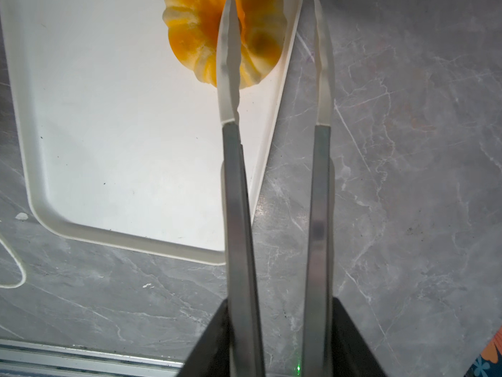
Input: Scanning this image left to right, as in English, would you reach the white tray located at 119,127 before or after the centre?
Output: Before
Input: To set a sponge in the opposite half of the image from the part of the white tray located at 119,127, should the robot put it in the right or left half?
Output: Right
